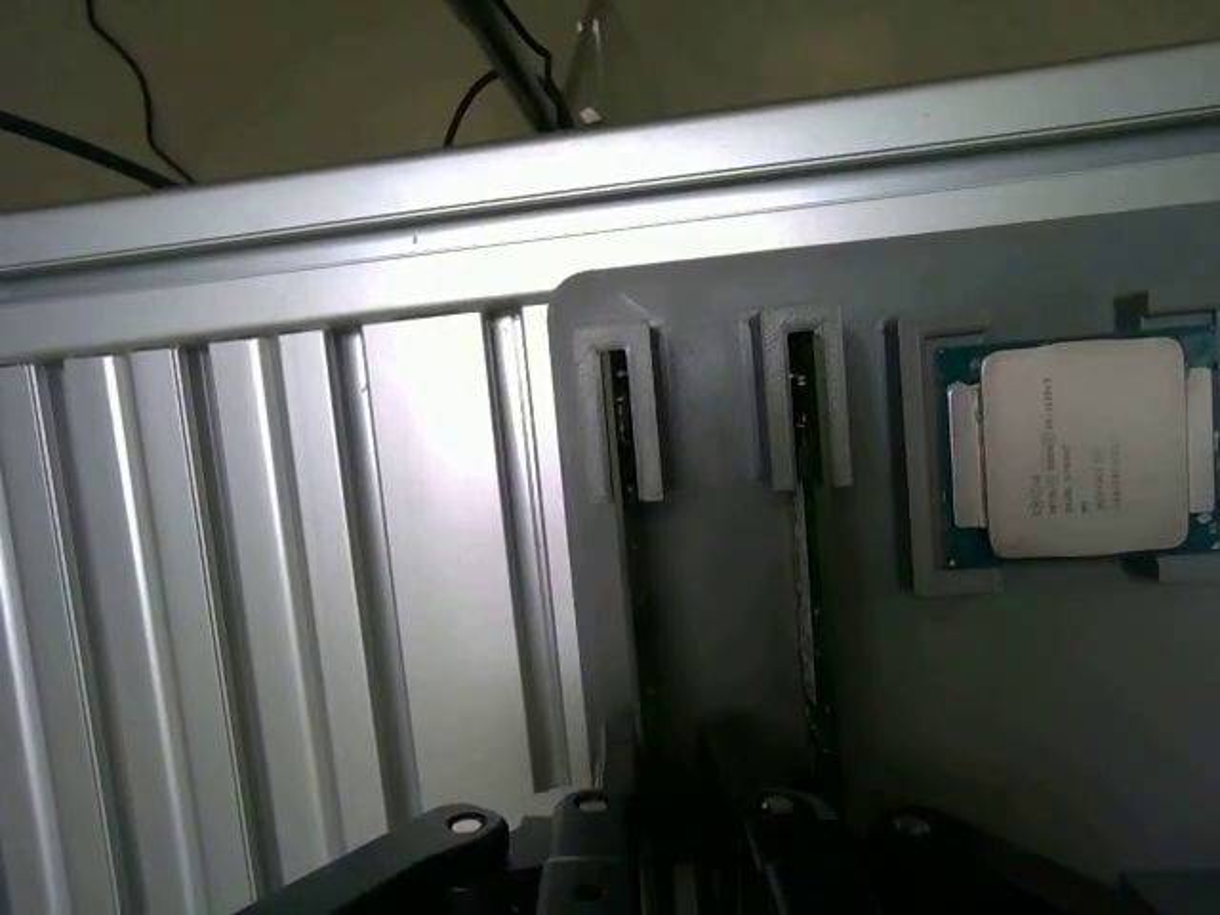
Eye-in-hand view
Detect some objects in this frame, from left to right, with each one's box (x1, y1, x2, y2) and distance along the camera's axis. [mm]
- gray plastic tray: [551, 206, 1220, 875]; 163 mm
- silver computer processor: [980, 337, 1190, 559]; 145 mm

